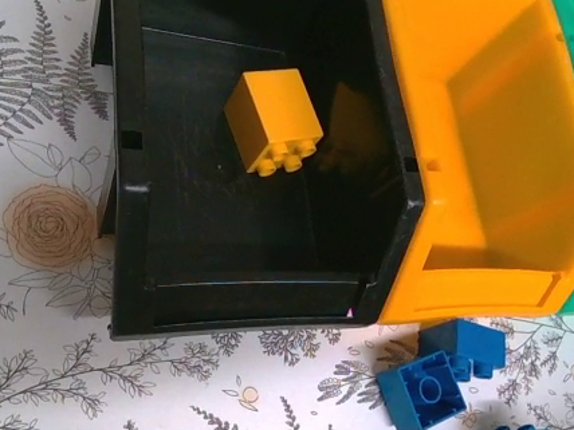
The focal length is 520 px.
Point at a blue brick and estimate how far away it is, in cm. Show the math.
Pixel: (421, 395)
Opposite edges: (387, 406), (457, 381)
Apparent size = sqrt((457 - 387)**2 + (406 - 381)**2) = 74 px
Real size ~ 3.8 cm
Distance from the camera = focal length * real size / apparent size = 520 * 3.8 / 74 = 26.7 cm
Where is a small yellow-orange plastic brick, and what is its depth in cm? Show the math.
Pixel: (272, 121)
Opposite edges: (255, 72), (291, 171)
Apparent size = sqrt((291 - 255)**2 + (171 - 72)**2) = 105 px
Real size ~ 5.1 cm
Distance from the camera = focal length * real size / apparent size = 520 * 5.1 / 105 = 25.3 cm
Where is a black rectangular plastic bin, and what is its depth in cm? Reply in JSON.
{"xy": [225, 247], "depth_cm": 25.6}
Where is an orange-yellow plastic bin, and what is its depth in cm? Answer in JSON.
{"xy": [521, 213], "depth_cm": 30.1}
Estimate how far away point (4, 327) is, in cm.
21.2
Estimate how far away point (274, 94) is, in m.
0.254
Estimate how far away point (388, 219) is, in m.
0.218
